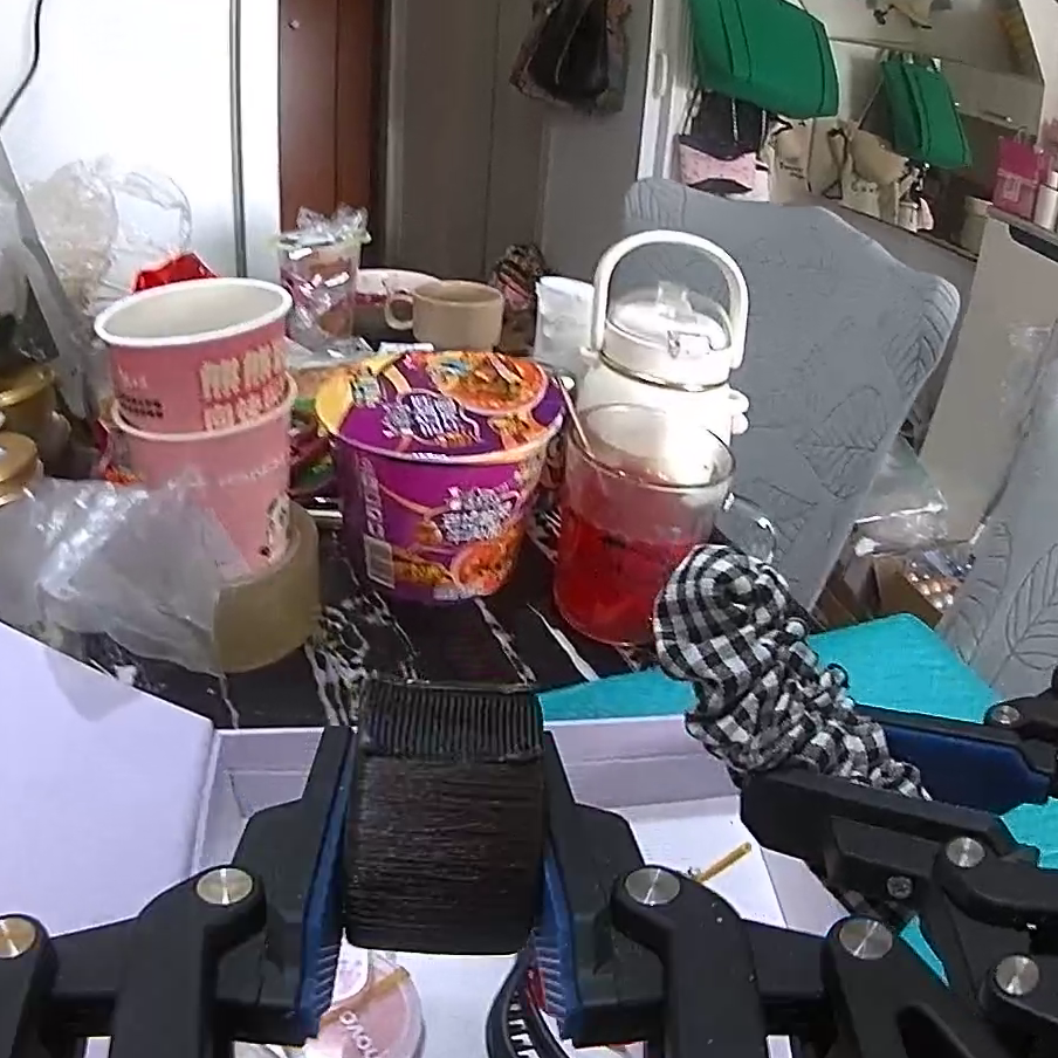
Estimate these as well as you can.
If a laser dot intended for the tape roll fell on the white kettle, would the dot be off to the right or left of where it should be?
Answer: right
Ranking the objects by how close they appear to the image's bottom edge, closest first, does the tape roll rank above the white kettle?
Answer: yes
To slide the white kettle away from the tape roll, which way do I push it, right or left, from the camera's view?
Answer: right
